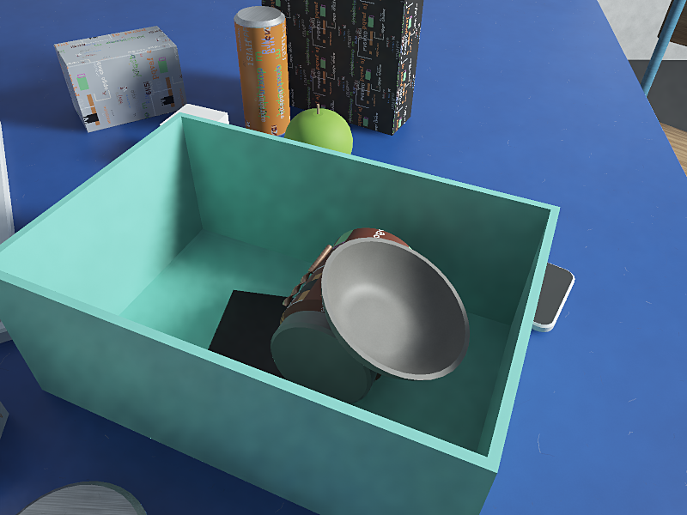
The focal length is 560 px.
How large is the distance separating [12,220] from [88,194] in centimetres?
20.5

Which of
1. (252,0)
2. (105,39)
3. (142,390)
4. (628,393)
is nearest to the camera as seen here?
(142,390)

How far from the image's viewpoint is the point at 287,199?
0.460 meters

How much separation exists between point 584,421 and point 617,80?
0.583m

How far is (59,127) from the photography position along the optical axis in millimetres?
664

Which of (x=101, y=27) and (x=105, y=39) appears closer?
(x=105, y=39)

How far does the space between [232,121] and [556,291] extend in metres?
0.426

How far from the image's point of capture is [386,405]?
39.2cm

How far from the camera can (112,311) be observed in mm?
439

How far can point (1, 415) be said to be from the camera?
14.69 inches

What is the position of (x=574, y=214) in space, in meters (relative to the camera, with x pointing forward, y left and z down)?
(0.562, -0.231, -0.043)

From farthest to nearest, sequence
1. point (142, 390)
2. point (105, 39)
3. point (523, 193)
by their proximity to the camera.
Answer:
point (105, 39)
point (523, 193)
point (142, 390)

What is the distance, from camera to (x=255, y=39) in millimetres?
572

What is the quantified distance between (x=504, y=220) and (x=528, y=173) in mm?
251

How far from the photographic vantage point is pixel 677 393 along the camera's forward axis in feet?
1.338

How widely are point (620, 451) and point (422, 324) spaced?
0.545 ft

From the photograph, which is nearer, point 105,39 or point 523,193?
point 523,193

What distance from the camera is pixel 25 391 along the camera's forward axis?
1.304 ft

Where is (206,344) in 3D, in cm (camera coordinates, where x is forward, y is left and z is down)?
(42.8, 10.4, 6.6)

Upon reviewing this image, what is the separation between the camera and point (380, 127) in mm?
666

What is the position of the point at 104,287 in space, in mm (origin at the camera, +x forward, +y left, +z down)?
(422, 179, 22)

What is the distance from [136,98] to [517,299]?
0.494 metres

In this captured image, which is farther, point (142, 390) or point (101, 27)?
point (101, 27)
